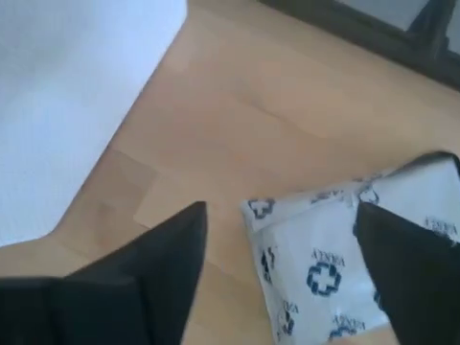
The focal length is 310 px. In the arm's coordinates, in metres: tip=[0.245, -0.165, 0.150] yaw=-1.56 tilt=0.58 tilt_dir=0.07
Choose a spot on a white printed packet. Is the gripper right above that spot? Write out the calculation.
White printed packet: pixel (321, 295)
Going straight down, the gripper lands at: (271, 234)
Error right in the image ≈ 0.035 m
Error up in the image ≈ -0.042 m
Image right, in the arm's axes = (cos(yaw), sin(yaw)) = (cos(-1.56), sin(-1.56)) = (0.011, -1.000)
Image up, in the arm's axes = (-sin(yaw), cos(yaw)) = (1.000, 0.011)
Move = error right × image right + error up × image up = 0.035 × (0.011, -1.000) + (-0.042) × (1.000, 0.011) = (-0.042, -0.035) m
Target = tip + move = (0.245, -0.165) + (-0.042, -0.035) = (0.203, -0.200) m
Length of the move = √((-0.042)² + (-0.035)²) = 0.055 m
Lined up (within 0.02 m)? 0.055 ≥ 0.02, so no
